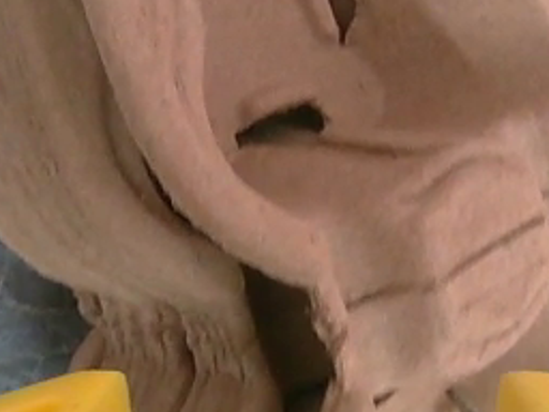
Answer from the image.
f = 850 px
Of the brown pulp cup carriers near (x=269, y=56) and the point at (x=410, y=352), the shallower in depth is the point at (x=410, y=352).
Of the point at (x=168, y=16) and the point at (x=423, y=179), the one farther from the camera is the point at (x=423, y=179).
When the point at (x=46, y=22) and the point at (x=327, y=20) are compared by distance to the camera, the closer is the point at (x=46, y=22).
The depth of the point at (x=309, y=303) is 0.119 m.
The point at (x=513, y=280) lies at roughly 0.138 m from the camera.
